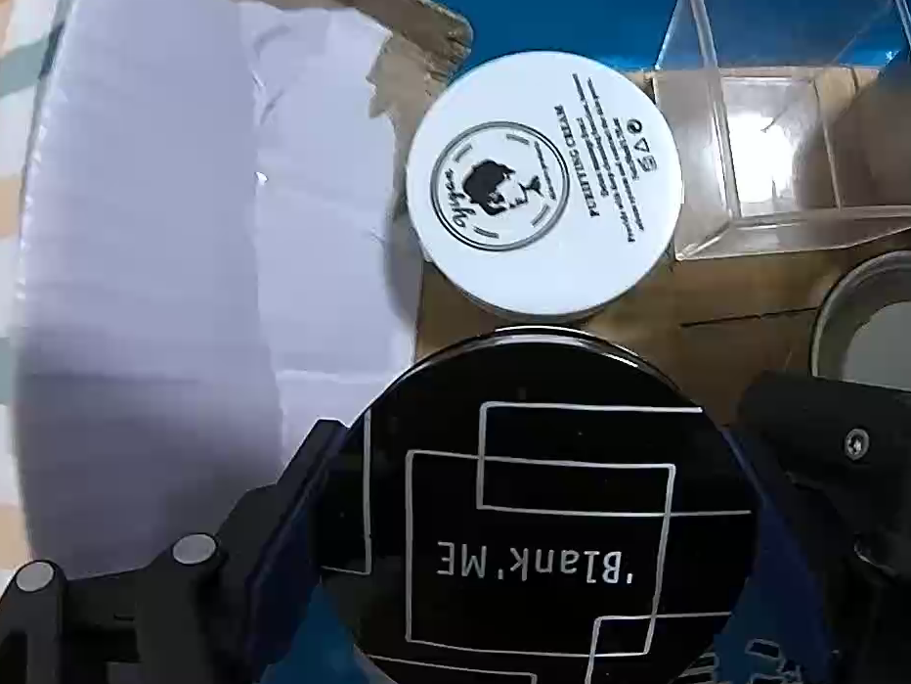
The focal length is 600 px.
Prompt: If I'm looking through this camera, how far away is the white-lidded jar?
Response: 5.0 inches

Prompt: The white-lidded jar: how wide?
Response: 2.4 inches

